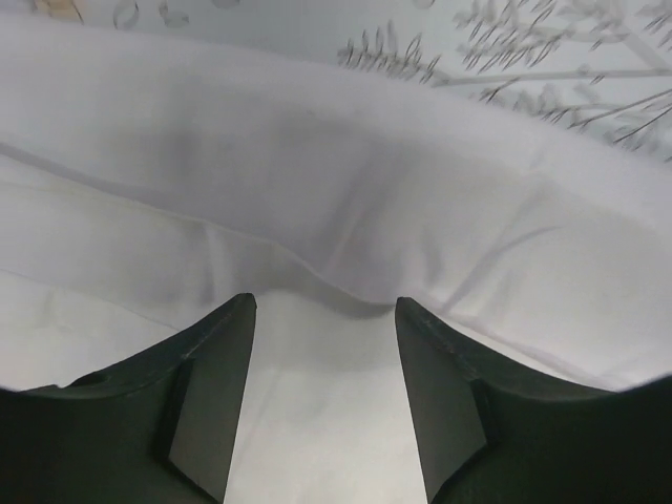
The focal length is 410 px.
Estimate the camera's range to pixel (420, 330). Use a full sentence.
=> The distance from the camera to pixel (420, 330) comes out to 4.4 inches.
In terms of distance to the camera, which is greater: pixel (439, 51) or pixel (650, 320)? Use a full sentence.
=> Comparing pixel (650, 320) and pixel (439, 51), the more distant object is pixel (650, 320).
How far is it from pixel (439, 51) over to pixel (321, 247)? Use a full sentence.
=> The vector from pixel (439, 51) to pixel (321, 247) has a length of 3.1 inches.
